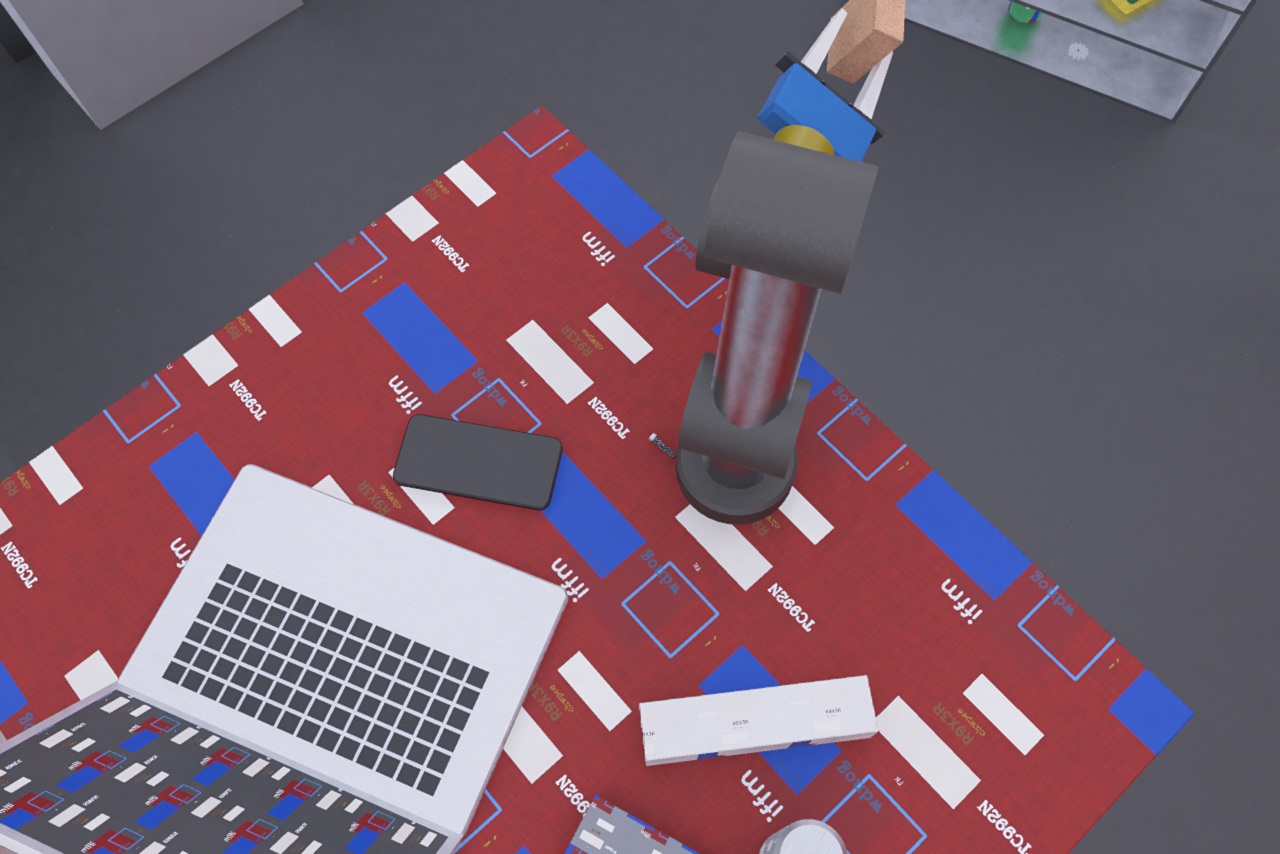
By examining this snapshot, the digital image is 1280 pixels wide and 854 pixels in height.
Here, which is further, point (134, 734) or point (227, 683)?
point (227, 683)

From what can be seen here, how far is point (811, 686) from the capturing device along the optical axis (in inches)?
36.19

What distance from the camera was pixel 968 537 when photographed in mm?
1010

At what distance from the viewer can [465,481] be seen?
102.8cm

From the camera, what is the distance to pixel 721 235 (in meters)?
0.698

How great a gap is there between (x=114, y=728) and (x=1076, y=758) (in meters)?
0.799

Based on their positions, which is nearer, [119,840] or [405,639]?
[119,840]

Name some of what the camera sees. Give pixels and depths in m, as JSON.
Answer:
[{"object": "phone", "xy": [478, 462], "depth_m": 1.035}]

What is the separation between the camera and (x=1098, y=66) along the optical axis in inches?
87.02

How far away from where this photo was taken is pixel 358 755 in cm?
92.6

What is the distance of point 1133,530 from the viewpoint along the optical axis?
72.06 inches

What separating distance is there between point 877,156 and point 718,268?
1.316m

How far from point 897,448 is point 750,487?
0.519 feet

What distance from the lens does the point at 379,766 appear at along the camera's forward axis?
0.921 m

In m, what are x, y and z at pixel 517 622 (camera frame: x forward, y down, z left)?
(0.970, 0.173, 0.108)

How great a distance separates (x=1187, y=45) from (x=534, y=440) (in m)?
1.672

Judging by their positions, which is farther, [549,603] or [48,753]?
[549,603]

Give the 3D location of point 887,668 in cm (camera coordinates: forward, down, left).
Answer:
(96.3, 21.2, -21.7)
